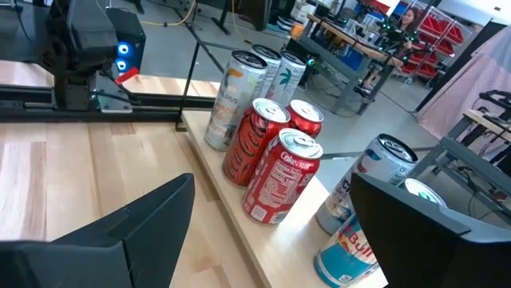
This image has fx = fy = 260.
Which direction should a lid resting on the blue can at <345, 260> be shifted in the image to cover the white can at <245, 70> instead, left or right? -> Left
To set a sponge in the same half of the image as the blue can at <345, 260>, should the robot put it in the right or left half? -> Right
